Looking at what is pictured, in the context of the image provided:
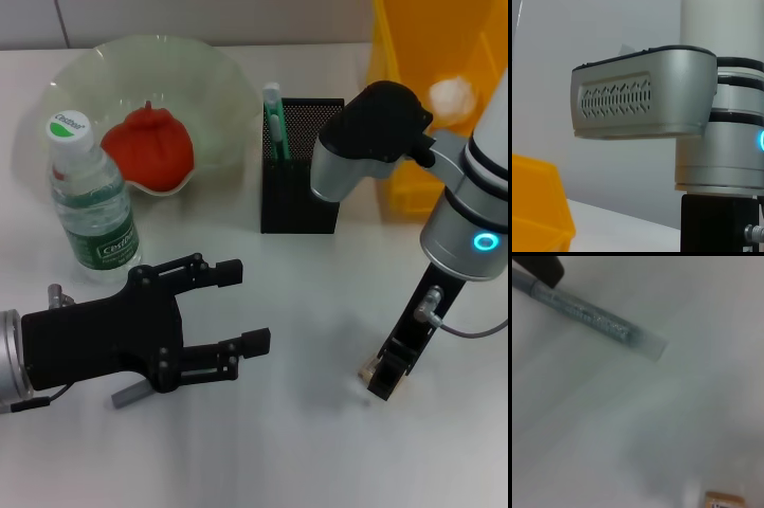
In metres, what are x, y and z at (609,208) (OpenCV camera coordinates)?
(-0.052, 0.147, 0.889)

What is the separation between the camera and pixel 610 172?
2.902ft

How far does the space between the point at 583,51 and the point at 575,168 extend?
0.21m

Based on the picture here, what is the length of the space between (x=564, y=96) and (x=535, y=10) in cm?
16.0

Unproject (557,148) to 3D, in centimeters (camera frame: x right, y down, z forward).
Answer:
(-14.4, 4.0, 88.0)

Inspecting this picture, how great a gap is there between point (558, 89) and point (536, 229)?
16.55 inches

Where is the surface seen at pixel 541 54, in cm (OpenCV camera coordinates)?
(-17.0, -12.7, 86.4)

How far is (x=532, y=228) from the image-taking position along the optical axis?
48.8cm

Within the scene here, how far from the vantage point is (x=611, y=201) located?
88.9 centimetres

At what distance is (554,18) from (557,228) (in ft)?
1.56

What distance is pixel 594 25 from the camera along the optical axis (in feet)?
2.83

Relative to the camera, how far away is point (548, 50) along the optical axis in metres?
0.86

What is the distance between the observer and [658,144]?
88.1 centimetres

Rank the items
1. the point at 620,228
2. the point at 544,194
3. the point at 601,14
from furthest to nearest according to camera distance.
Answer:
the point at 601,14
the point at 620,228
the point at 544,194

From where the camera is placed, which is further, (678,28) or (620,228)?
(678,28)

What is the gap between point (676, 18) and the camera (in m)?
0.86

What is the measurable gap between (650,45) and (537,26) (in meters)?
0.20

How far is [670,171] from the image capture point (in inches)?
34.86

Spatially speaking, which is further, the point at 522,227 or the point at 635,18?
the point at 635,18

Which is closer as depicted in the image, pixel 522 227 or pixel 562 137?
pixel 522 227

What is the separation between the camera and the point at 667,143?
0.88 metres

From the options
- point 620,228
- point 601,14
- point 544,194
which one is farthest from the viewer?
point 601,14

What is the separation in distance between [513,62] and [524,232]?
0.45 metres
